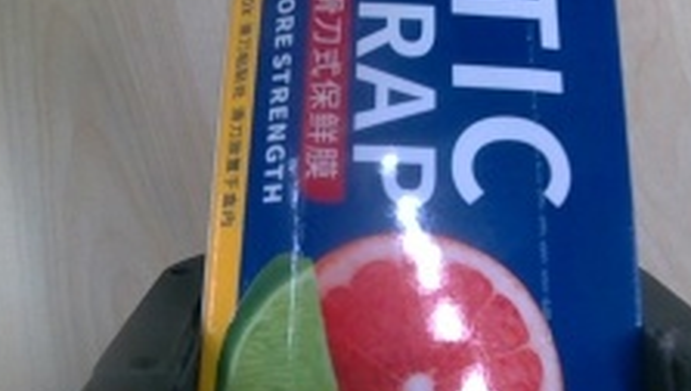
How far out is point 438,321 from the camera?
0.06 m

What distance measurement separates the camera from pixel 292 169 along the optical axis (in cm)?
6.9

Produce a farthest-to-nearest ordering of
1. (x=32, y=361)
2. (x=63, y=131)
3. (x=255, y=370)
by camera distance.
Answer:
(x=63, y=131) > (x=32, y=361) > (x=255, y=370)

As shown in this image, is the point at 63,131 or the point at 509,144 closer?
the point at 509,144

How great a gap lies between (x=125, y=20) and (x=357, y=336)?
0.620ft

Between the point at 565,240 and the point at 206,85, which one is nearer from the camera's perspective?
the point at 565,240

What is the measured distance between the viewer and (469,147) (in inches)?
2.72

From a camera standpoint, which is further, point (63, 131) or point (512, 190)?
point (63, 131)

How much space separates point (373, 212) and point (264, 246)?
0.037ft

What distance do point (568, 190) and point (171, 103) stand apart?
0.17 meters

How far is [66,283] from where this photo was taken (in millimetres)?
192

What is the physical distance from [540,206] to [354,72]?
0.02 m

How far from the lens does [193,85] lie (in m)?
0.21

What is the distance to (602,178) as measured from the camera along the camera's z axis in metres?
0.07

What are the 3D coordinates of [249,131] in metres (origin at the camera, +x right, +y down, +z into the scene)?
(-0.010, -0.007, 0.071)

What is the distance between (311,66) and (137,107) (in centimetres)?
15.2

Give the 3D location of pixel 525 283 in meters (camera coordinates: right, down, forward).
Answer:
(0.017, 0.009, 0.065)

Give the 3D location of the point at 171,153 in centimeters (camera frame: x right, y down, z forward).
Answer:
(-5.3, -1.2, 20.6)

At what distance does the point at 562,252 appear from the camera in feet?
0.22

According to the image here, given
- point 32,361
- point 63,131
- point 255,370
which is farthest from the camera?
point 63,131

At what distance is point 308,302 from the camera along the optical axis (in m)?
0.06

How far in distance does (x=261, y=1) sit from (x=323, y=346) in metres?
0.04

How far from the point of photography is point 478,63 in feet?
0.24
